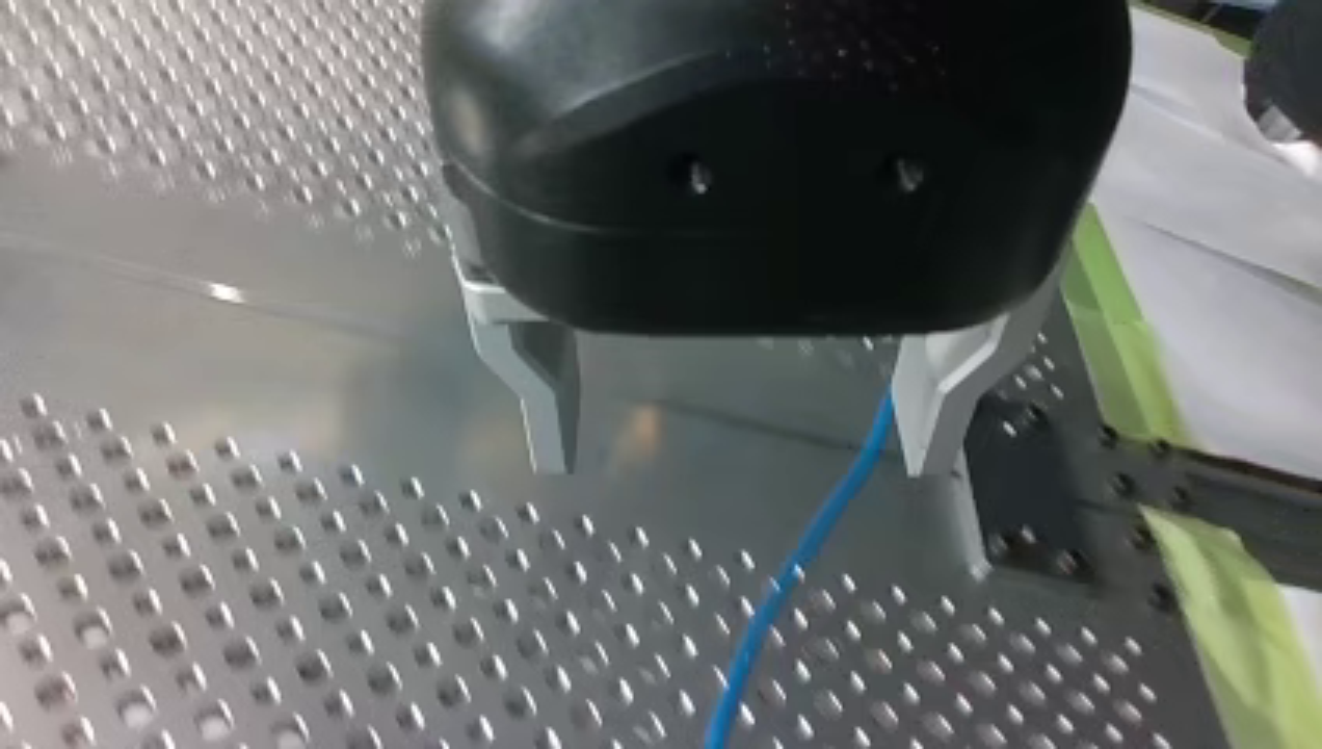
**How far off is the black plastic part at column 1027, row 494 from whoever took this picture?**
about 40.4 cm

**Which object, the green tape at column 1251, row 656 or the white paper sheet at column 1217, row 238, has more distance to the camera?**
the white paper sheet

